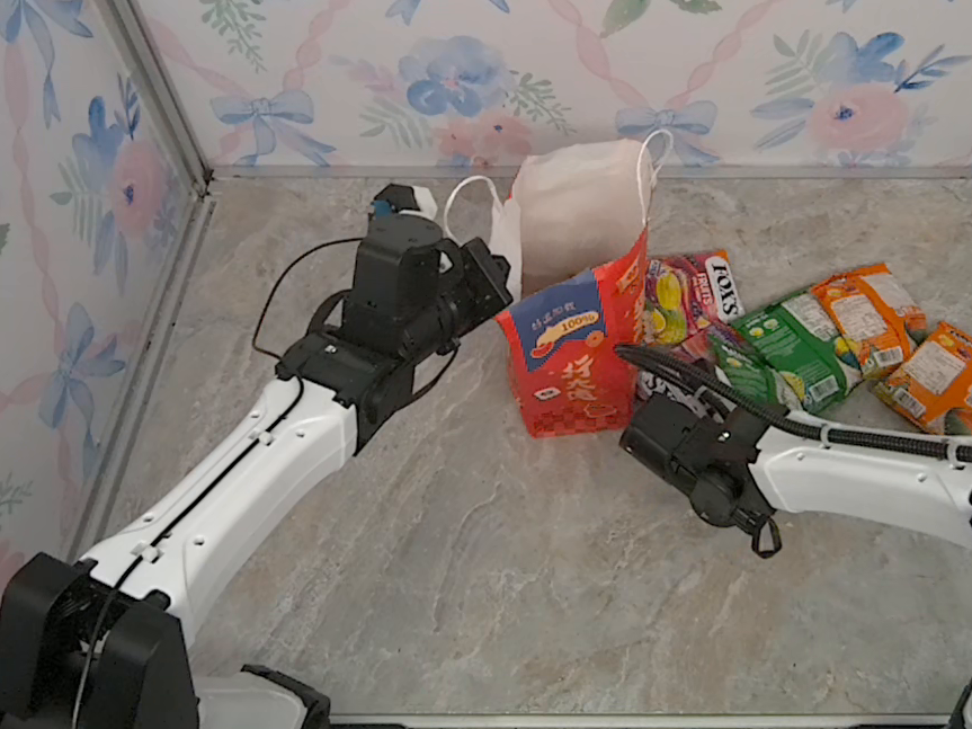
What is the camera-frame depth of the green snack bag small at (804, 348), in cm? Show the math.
Actual span ≈ 14.2 cm
Opposite edges: (767, 301), (841, 396)
Span in pixels = sqrt((841 - 767)^2 + (396 - 301)^2) = 120 px
Focal length ≈ 840 px
Depth = focal length * actual span / span in pixels = 840 * 14.2 / 120 = 99.4 cm
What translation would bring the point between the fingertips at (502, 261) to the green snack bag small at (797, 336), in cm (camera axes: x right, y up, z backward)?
34.7, -9.1, -19.2
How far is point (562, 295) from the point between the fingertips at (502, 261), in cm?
8.0
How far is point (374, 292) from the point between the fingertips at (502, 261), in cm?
22.9
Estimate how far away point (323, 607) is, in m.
0.85
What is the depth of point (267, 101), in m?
1.18
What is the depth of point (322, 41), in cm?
109.9
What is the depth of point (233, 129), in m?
1.21
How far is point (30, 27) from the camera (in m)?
0.88
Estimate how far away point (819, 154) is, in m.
1.26
